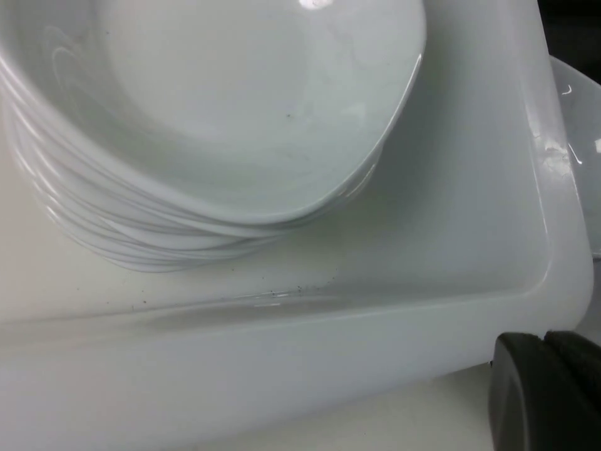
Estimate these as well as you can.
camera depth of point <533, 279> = 19.5 centimeters
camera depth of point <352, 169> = 17.3 centimeters
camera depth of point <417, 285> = 25.5 centimeters
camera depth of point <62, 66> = 17.0 centimeters
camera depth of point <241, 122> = 19.1 centimeters
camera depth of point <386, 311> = 18.0 centimeters
